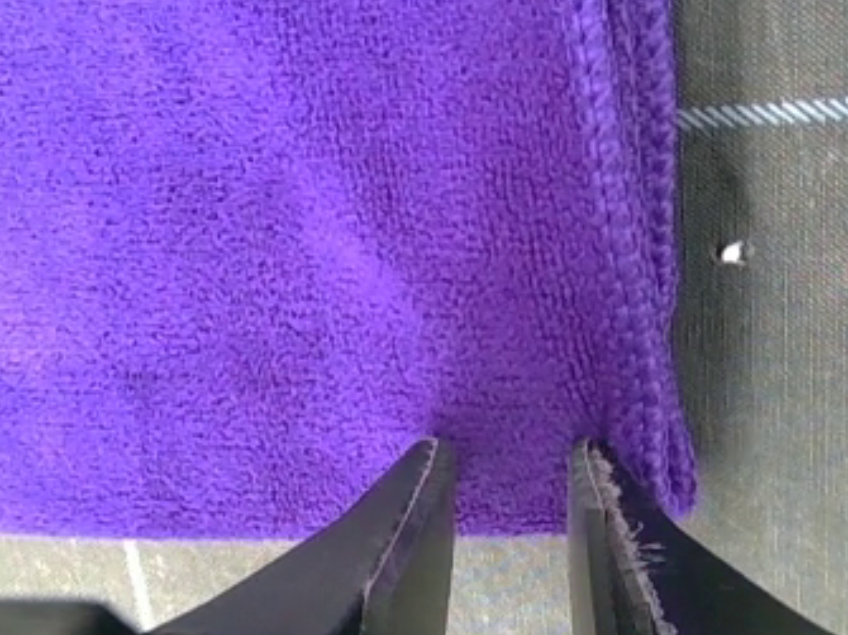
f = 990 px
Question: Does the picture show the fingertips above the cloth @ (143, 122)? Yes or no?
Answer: No.

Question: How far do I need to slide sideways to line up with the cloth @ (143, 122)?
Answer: Left 5.5 centimetres.

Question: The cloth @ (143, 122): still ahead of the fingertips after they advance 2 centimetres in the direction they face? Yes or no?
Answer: Yes.

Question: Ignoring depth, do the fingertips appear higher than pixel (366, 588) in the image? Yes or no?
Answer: Yes.

